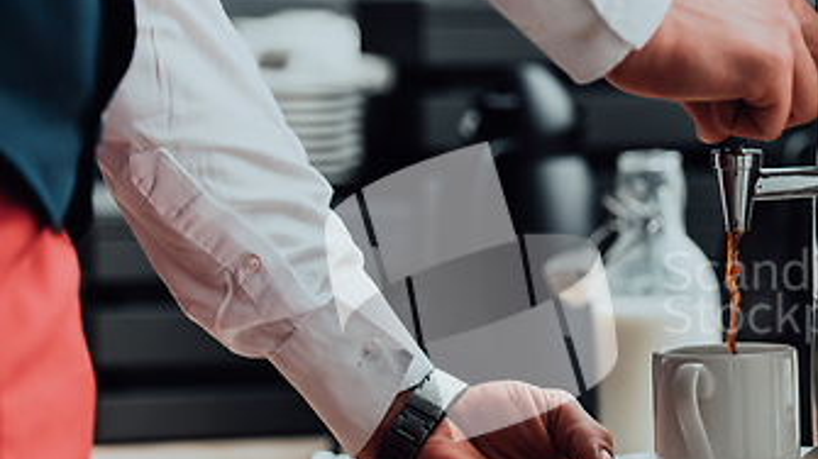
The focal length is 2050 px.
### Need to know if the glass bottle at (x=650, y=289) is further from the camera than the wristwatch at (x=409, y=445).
Yep.

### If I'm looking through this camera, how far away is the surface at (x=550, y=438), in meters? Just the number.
1.020

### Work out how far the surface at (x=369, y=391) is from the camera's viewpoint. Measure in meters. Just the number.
1.039

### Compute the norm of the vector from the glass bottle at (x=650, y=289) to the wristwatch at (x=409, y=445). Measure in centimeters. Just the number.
28.6

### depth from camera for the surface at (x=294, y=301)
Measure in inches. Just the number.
41.1

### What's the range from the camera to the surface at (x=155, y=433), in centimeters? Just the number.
157.5

